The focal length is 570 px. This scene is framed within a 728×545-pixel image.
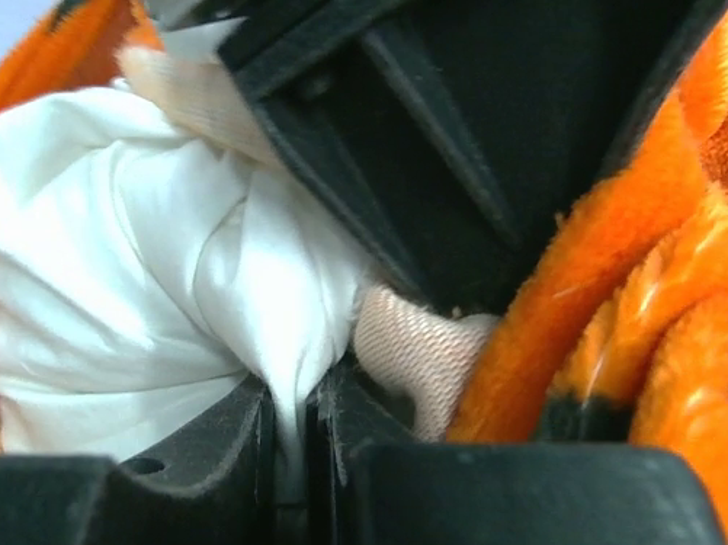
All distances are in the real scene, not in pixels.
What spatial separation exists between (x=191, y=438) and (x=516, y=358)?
0.195 ft

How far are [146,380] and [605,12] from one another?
118mm

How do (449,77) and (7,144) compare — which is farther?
(7,144)

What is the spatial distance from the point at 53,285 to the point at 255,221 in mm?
52

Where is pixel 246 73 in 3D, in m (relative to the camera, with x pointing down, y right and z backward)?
(-0.030, -0.018, -0.087)

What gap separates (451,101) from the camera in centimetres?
9.3

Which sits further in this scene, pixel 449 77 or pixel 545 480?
pixel 449 77

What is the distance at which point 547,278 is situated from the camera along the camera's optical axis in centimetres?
10.0

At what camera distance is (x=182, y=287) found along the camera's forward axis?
12.6cm

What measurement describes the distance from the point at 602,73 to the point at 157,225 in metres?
0.095

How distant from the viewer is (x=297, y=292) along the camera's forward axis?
0.392 feet

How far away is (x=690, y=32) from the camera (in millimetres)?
74

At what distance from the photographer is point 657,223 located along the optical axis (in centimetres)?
8.9

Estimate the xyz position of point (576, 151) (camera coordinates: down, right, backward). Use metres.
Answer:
(-0.019, 0.033, -0.092)

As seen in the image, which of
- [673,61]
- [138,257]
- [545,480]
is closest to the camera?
[545,480]

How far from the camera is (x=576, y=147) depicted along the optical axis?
0.302ft

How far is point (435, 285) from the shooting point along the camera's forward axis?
113 mm

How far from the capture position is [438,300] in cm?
11.4

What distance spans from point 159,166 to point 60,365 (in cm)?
5.4

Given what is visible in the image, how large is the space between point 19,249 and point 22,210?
11mm

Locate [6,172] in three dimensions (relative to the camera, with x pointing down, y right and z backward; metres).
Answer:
(-0.025, -0.090, -0.139)

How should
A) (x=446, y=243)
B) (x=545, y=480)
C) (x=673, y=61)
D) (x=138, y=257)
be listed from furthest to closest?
1. (x=138, y=257)
2. (x=446, y=243)
3. (x=673, y=61)
4. (x=545, y=480)

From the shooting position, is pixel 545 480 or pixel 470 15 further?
pixel 470 15
